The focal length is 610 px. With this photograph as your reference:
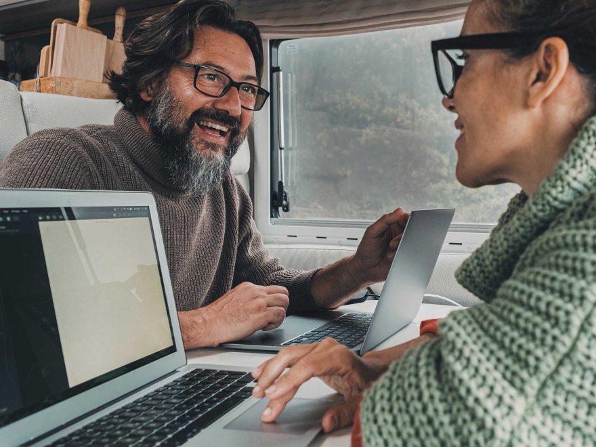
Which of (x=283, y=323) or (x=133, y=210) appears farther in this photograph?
(x=283, y=323)

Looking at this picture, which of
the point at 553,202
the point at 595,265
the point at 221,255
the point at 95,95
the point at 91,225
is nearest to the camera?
the point at 595,265

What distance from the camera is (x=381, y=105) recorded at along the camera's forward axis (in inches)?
96.6

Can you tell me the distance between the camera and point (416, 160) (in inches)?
94.8

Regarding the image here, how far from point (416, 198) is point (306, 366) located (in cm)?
182

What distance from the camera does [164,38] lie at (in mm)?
1495

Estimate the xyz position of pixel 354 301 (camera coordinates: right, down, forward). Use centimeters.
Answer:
(14, 20, 155)

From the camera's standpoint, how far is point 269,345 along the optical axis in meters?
1.06

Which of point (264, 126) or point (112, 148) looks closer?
point (112, 148)

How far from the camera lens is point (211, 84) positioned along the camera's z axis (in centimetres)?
153

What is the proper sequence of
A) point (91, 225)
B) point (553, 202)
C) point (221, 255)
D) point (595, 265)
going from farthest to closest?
point (221, 255) > point (91, 225) > point (553, 202) > point (595, 265)

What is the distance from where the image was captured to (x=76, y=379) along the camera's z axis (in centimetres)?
67

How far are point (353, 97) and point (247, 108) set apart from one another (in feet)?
3.24

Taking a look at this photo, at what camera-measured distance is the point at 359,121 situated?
2517mm

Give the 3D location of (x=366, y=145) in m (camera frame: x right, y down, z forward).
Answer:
(0.28, -0.32, 2.51)

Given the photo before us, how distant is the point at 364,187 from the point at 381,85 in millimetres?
422

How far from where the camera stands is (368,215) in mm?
2554

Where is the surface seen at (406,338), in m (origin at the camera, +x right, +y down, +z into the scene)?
(0.20, 0.22, 1.14)

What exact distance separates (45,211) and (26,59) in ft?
9.04

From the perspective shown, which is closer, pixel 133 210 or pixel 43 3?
pixel 133 210

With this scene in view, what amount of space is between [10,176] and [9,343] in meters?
0.67

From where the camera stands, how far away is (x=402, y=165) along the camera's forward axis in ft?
8.00

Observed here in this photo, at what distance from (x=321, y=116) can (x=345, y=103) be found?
131mm
